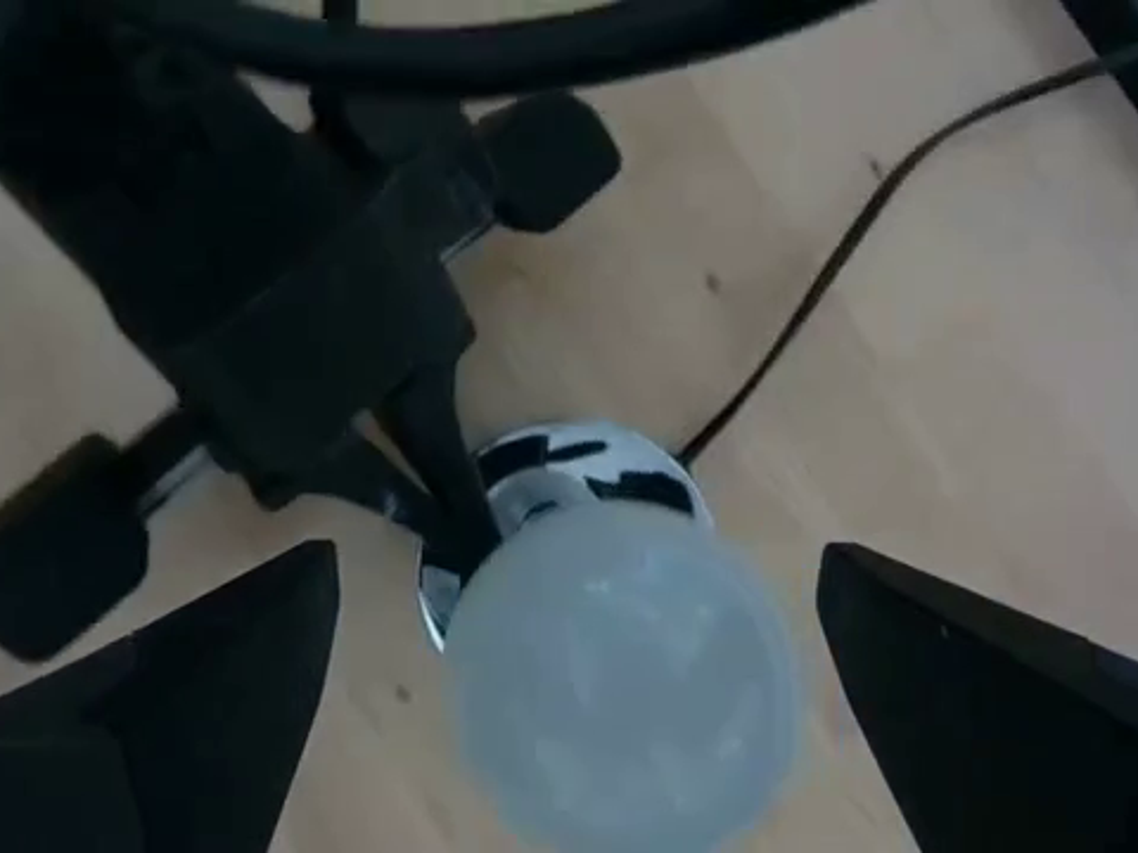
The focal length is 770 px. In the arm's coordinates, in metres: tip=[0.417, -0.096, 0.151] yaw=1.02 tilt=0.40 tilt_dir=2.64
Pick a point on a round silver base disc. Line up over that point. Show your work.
Round silver base disc: at (553, 465)
Going straight down, the gripper lands at: (545, 507)
Gap right in the picture ≈ 0.002 m
Gap up in the picture ≈ 0.013 m
Picture right, in the arm's axes = (cos(yaw), sin(yaw)) = (cos(1.02), sin(1.02)) = (0.523, 0.852)
Picture up, in the arm's axes = (-sin(yaw), cos(yaw)) = (-0.852, 0.523)
Move = gap right × picture right + gap up × picture up = 0.002 × (0.523, 0.852) + 0.013 × (-0.852, 0.523) = (-0.010, 0.009) m
New position = tip + move = (0.417, -0.096) + (-0.010, 0.009) = (0.407, -0.087) m
Length of the move = √((-0.010)² + 0.009²) = 0.013 m
Lined up before the move (within 0.02 m)? 0.013 < 0.02, so yes
